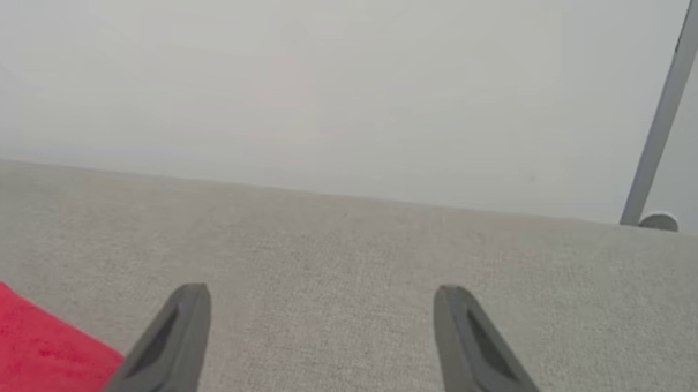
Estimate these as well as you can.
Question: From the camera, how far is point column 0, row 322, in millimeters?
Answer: 246 millimeters

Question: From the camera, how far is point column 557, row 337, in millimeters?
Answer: 329 millimeters

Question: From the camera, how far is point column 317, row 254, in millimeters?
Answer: 388 millimeters

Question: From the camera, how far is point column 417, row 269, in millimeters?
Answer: 376 millimeters

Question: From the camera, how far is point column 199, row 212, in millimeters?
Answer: 433 millimeters

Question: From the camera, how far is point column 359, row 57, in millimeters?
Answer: 598 millimeters

